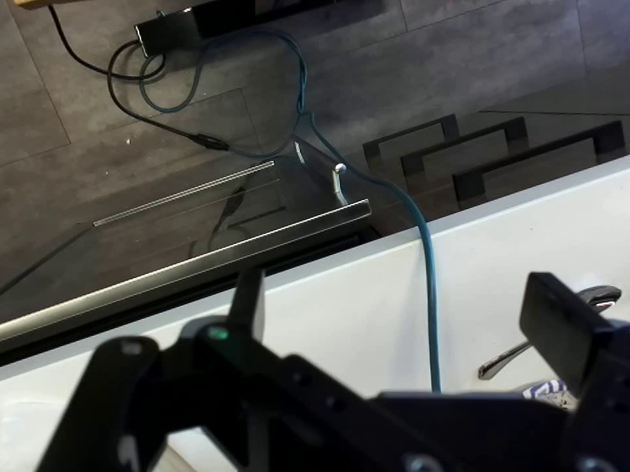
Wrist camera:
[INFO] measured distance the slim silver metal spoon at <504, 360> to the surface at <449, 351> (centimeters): 6.5
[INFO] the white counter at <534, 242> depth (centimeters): 49.7
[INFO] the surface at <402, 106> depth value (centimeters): 131.6
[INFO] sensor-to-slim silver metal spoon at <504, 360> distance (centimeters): 53.2
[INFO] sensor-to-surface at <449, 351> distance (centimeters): 52.2
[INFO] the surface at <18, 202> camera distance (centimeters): 124.8
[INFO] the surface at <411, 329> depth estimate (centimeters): 51.3
